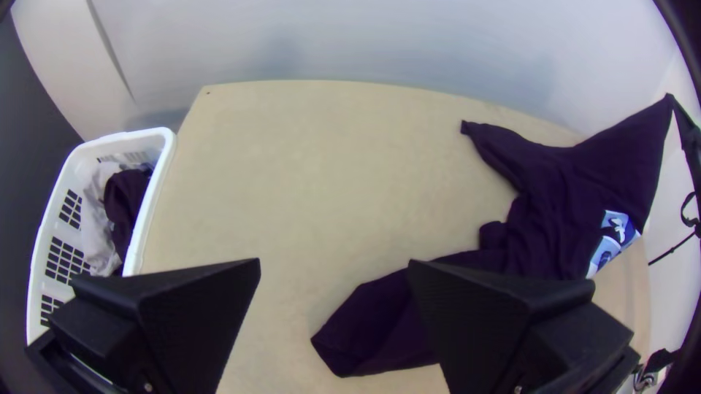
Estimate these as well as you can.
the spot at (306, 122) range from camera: 37.6 cm.
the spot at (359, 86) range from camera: 42.4 cm.
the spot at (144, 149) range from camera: 37.8 cm.
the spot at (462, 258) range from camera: 27.2 cm.
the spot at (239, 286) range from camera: 8.7 cm.
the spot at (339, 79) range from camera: 55.0 cm.
